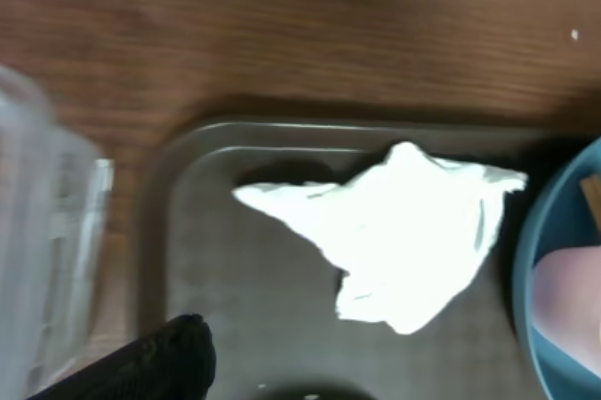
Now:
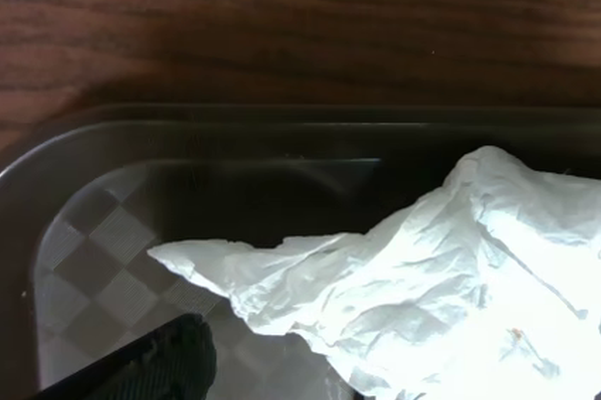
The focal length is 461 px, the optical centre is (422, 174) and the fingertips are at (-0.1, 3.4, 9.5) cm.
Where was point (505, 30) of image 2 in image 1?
[417, 86]
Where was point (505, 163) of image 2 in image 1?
[416, 151]
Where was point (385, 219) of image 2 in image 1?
[353, 177]
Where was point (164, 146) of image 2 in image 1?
[243, 138]
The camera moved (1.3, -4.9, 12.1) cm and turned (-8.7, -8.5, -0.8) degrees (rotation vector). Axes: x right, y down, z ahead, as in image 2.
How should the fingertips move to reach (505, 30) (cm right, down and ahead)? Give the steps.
Match in image 1: (417, 86)
Lens distortion: small
With the camera's turn undone = (417, 86) rotated by (8.7, 8.5, 0.8) degrees = (489, 10)
Disparity in y = 10 − 30 = -20 px
Pixels from centre = 10 − 174 = -164 px
Depth = (focal length × move down − pixels from centre × move ahead) / disparity = (461 × (-4.9) − (-164) × 12.1) / (-20) = (-2258.9 − (-1984.4)) / (-20) = -274.5 / (-20) = 13.7 cm
Right of the camera = (x − centre x) × depth / focal length = (505 − 422) × 13.7 / 461 = 2.5 cm
Down from the camera = (y − centre y) × depth / focal length = (30 − 174) × 13.7 / 461 = -4.3 cm
Offset = (right, down, depth) − fingertips = (2.5, -4.3, 13.7) − (-0.1, 3.4, 9.5) = (2.6, -7.7, 4.2) cm
Between the fingers? no
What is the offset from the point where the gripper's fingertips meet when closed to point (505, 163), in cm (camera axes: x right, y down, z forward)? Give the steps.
Match in image 1: (416, 151)
Lens distortion: small
With the camera's turn undone = (416, 151) rotated by (8.7, 8.5, 0.8) degrees = (486, 79)
Disparity in y = 79 − 163 = -84 px
Pixels from centre = 79 − 174 = -95 px
Depth = (focal length × move down − pixels from centre × move ahead) / disparity = (461 × (-4.9) − (-95) × 12.1) / (-84) = (-2258.9 − (-1149.5)) / (-84) = -1109.4 / (-84) = 13.2 cm
Right of the camera = (x − centre x) × depth / focal length = (505 − 422) × 13.2 / 461 = 2.4 cm
Down from the camera = (y − centre y) × depth / focal length = (163 − 174) × 13.2 / 461 = -0.3 cm
Offset = (right, down, depth) − fingertips = (2.4, -0.3, 13.2) − (-0.1, 3.4, 9.5) = (2.5, -3.7, 3.7) cm
Between the fingers? no
